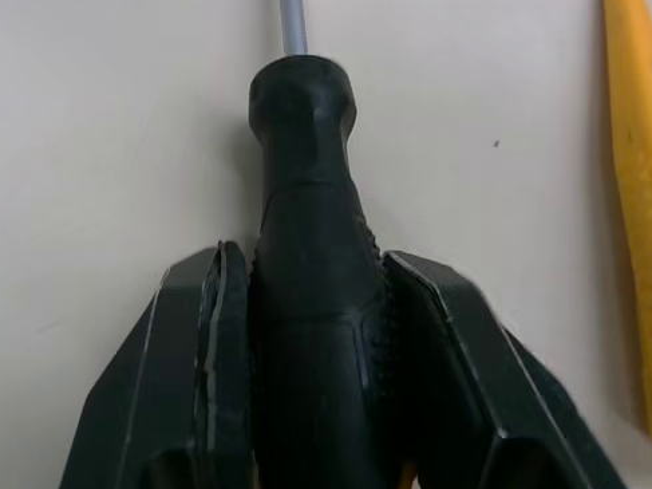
How long would a straight line from the screwdriver at (308, 324) to the spot at pixel (620, 275) be? (in cm) No need to be exact. Number only.
Answer:
7
Give the depth of the screwdriver at (308, 324) relative to the camera. (in cm) No need to be exact. Number only.
Answer:
7
Camera distance of the spot at pixel (335, 161)? (in cm) No need to be exact. Number only.
Answer:
10
How much more distant than the spot at pixel (233, 319) is the spot at pixel (620, 275)? (in cm) No need to be exact. Number only.
Answer:
4
Let me know whether the spot at pixel (90, 178) is farther from the camera than 8cm.
Answer:
yes
What is the distance between the spot at pixel (233, 319) and the spot at pixel (335, 161), measured point to point? (in cm) No need to be exact. Number only.
Answer:
4
